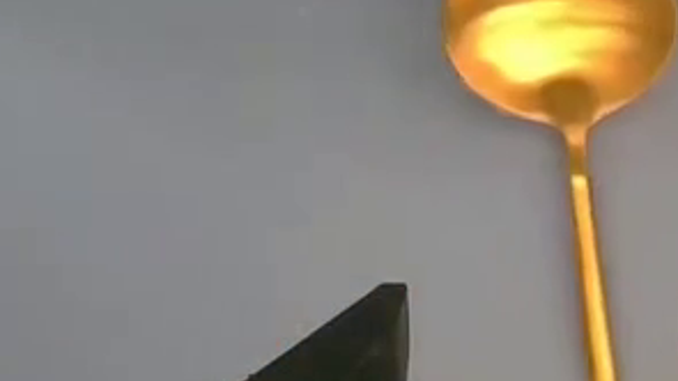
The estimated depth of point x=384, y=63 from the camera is 18.0 cm.
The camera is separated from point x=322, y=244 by 20.8 cm.
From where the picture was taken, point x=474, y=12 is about 15.1 cm away.
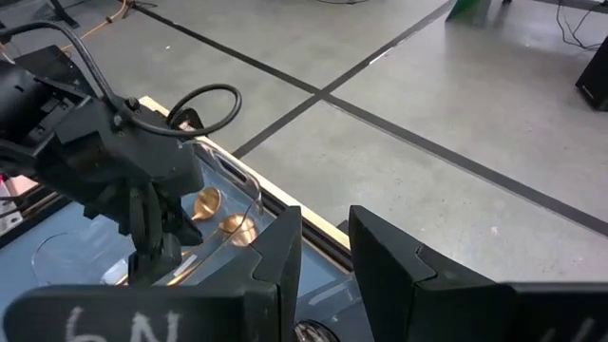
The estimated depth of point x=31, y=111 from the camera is 24.6 cm.
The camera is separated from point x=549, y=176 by 145.9 cm.
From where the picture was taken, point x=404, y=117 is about 183.3 cm away.
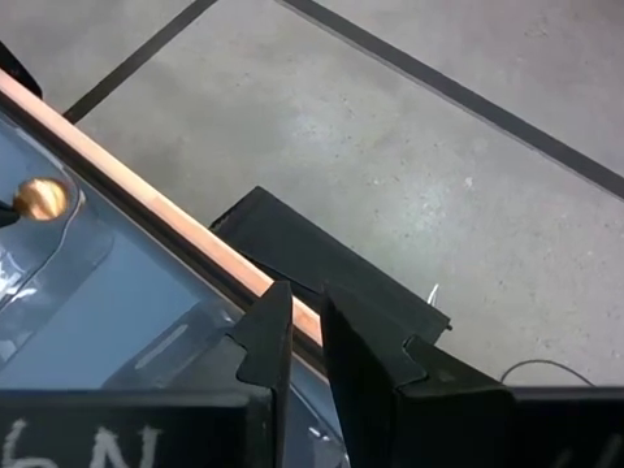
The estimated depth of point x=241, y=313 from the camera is 42.9 cm.
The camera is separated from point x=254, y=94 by 152.7 cm.
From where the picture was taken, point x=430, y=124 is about 150.8 cm away.
